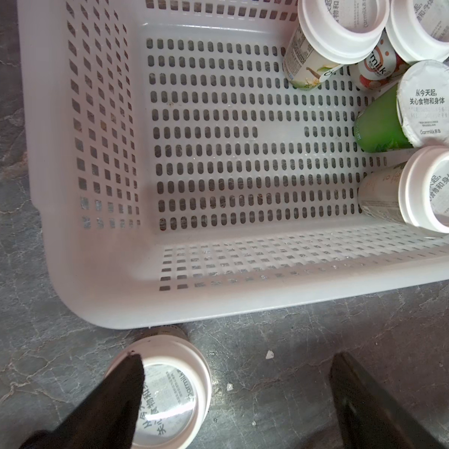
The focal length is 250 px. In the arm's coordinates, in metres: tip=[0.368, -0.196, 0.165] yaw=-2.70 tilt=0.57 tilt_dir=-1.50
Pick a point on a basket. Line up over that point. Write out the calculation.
Basket: at (269, 296)
Where the gripper would land: (219, 324)
Gap right in the image ≈ 0.029 m
Gap up in the image ≈ 0.013 m
Image right, in the arm's axes = (cos(yaw), sin(yaw)) = (cos(-2.70), sin(-2.70)) = (-0.904, -0.427)
Image up, in the arm's axes = (-sin(yaw), cos(yaw)) = (0.427, -0.904)
Move = gap right × image right + gap up × image up = 0.029 × (-0.904, -0.427) + 0.013 × (0.427, -0.904) = (-0.021, -0.024) m
Goal = tip + move = (0.368, -0.196) + (-0.021, -0.024) = (0.347, -0.220) m
Distance to move = √((-0.021)² + (-0.024)²) = 0.032 m
Lined up to begin with (within 0.02 m)? 0.032 ≥ 0.02, so no
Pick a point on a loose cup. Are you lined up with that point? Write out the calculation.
Loose cup: at (177, 397)
Where the gripper would land: (219, 324)
Gap right in the image ≈ -0.023 m
Gap up in the image ≈ -0.055 m
Image right, in the arm's axes = (cos(yaw), sin(yaw)) = (cos(-2.70), sin(-2.70)) = (-0.904, -0.427)
Image up, in the arm's axes = (-sin(yaw), cos(yaw)) = (0.427, -0.904)
Move = gap right × image right + gap up × image up = -0.023 × (-0.904, -0.427) + (-0.055) × (0.427, -0.904) = (-0.003, 0.060) m
Goal = tip + move = (0.368, -0.196) + (-0.003, 0.060) = (0.365, -0.136) m
Distance to move = √((-0.003)² + 0.060²) = 0.060 m
Lined up (within 0.02 m)? 0.060 ≥ 0.02, so no
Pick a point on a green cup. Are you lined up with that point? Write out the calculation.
Green cup: at (417, 109)
Where the gripper would land: (219, 324)
Gap right in the image ≈ 0.176 m
Gap up in the image ≈ 0.148 m
Image right, in the arm's axes = (cos(yaw), sin(yaw)) = (cos(-2.70), sin(-2.70)) = (-0.904, -0.427)
Image up, in the arm's axes = (-sin(yaw), cos(yaw)) = (0.427, -0.904)
Move = gap right × image right + gap up × image up = 0.176 × (-0.904, -0.427) + 0.148 × (0.427, -0.904) = (-0.096, -0.209) m
Goal = tip + move = (0.368, -0.196) + (-0.096, -0.209) = (0.272, -0.405) m
Distance to move = √((-0.096)² + (-0.209)²) = 0.230 m
Lined up (within 0.02 m)? 0.230 ≥ 0.02, so no
